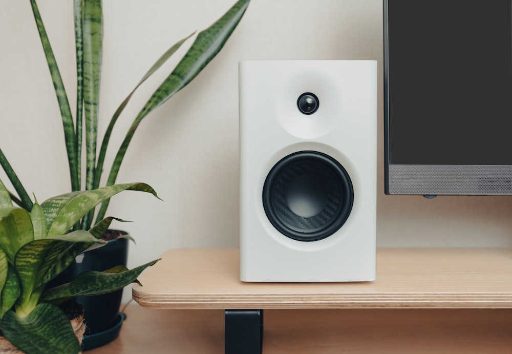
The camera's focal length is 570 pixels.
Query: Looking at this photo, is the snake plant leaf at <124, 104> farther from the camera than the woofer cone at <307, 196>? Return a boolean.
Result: True
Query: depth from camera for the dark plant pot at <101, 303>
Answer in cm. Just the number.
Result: 71.5
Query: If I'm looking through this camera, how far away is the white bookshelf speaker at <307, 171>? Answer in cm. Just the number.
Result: 65.0
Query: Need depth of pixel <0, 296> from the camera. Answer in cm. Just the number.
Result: 54.7
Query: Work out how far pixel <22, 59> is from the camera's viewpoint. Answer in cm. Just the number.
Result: 88.0
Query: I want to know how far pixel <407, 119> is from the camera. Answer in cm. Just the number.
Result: 71.5
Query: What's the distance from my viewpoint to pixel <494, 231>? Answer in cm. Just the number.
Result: 88.1
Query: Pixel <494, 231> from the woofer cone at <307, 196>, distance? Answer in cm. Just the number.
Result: 39.1
